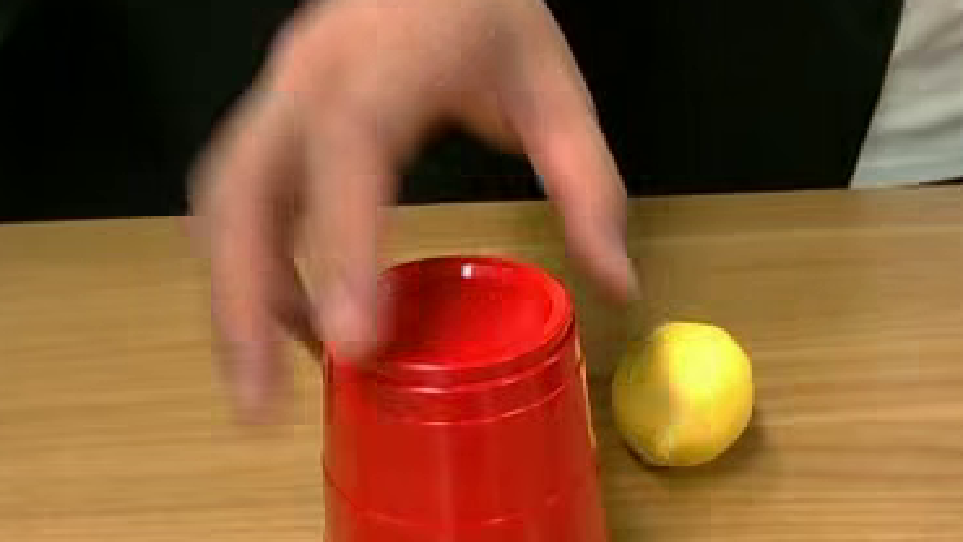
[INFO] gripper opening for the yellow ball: 5.2 centimeters
